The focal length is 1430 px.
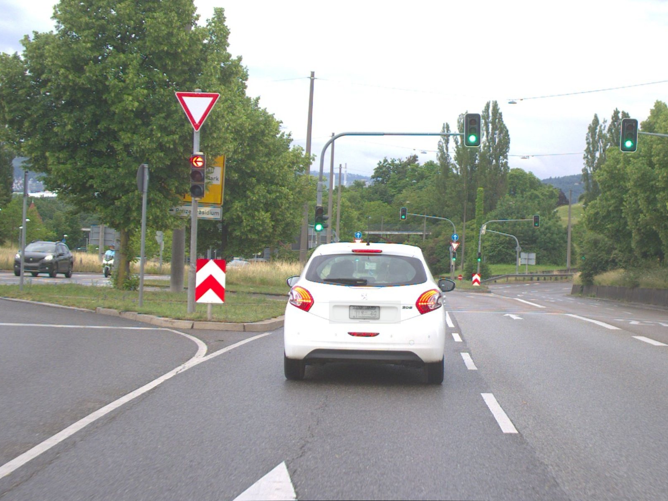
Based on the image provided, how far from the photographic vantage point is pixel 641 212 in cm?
7293

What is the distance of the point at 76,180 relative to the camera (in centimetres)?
3735

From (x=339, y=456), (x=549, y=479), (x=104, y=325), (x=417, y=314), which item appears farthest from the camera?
(x=104, y=325)

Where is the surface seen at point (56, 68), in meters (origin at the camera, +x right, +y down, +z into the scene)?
(-7.44, -4.84, 38.51)

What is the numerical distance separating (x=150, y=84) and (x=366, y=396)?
24.2 m

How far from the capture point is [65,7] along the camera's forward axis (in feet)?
121

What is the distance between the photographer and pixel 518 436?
36.8 feet

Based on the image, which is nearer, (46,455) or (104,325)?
(46,455)

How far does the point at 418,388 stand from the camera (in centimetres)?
1467

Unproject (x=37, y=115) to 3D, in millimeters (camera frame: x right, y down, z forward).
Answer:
(-7931, -3584, 38369)

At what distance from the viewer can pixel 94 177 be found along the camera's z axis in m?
37.8

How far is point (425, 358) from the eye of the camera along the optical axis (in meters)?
13.8

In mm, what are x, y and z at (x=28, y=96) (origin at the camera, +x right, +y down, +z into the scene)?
(-8236, -4113, 38654)

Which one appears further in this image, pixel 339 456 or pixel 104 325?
pixel 104 325

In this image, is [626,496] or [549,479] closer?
[626,496]

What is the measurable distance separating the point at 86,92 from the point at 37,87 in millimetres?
1667

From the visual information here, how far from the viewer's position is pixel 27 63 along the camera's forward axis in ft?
126

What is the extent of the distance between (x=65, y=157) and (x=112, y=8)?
4.13m

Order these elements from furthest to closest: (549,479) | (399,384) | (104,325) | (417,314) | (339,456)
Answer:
(104,325) > (399,384) > (417,314) > (339,456) > (549,479)

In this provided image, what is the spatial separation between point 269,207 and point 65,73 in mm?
17300

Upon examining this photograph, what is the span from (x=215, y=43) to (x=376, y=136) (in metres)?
8.27

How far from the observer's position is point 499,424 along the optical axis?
11.8 meters

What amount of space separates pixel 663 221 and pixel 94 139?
34.3 m
